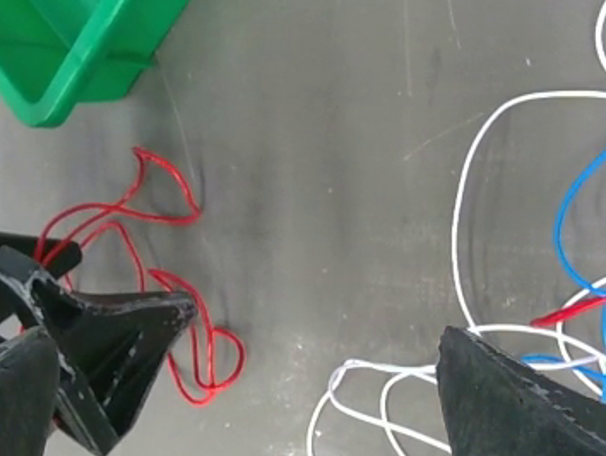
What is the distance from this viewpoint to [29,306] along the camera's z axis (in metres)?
0.22

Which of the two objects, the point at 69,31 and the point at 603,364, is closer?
the point at 603,364

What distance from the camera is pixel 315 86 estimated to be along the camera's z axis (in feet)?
1.03

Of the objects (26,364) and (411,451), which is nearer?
(26,364)

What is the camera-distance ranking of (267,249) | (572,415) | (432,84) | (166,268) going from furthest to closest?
(166,268) > (267,249) > (432,84) > (572,415)

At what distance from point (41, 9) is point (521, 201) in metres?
0.29

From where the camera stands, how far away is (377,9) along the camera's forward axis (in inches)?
11.74

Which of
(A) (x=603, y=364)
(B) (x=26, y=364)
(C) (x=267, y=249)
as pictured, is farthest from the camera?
(C) (x=267, y=249)

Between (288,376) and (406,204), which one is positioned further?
(288,376)

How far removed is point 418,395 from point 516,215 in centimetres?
9.3

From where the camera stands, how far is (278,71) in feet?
1.06

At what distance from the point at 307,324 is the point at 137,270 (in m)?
0.11

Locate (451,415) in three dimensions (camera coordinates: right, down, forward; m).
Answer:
(0.030, 0.039, 0.139)

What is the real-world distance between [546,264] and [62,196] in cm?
27.4

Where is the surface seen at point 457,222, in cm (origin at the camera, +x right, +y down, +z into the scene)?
(6.6, -0.2, 29.2)

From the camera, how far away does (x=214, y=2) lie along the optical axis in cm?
33.5

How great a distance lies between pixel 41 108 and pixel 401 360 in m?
0.20

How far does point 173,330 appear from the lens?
31.0cm

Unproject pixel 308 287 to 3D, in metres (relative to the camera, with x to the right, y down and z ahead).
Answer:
(0.003, 0.029, 0.329)

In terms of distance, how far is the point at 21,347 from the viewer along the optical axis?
124 mm

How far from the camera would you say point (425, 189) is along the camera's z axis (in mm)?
297

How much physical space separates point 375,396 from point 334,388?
0.070ft

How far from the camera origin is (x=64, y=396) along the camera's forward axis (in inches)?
9.50
